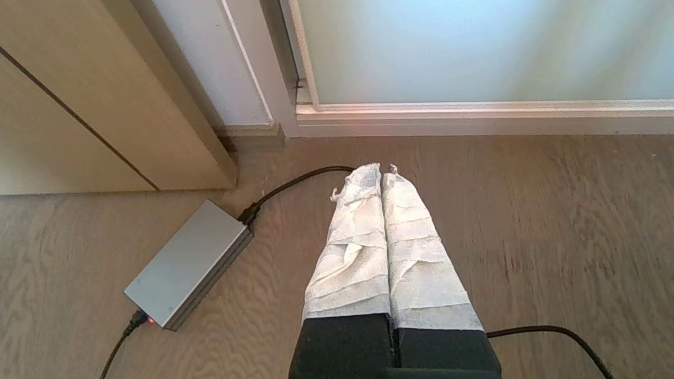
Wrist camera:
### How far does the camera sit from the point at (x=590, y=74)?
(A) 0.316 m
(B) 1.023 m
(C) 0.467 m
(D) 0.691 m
D

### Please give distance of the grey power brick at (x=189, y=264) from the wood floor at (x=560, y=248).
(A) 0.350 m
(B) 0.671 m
B

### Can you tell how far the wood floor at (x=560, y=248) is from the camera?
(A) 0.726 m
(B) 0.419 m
A

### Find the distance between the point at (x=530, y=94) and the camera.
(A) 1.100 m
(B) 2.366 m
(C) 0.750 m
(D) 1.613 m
C

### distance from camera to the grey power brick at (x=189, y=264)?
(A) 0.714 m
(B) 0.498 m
A

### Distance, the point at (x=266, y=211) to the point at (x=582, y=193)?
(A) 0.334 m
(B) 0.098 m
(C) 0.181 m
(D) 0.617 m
D

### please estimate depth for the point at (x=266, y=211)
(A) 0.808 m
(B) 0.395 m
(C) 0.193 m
A

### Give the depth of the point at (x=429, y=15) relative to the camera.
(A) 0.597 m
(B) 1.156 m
A

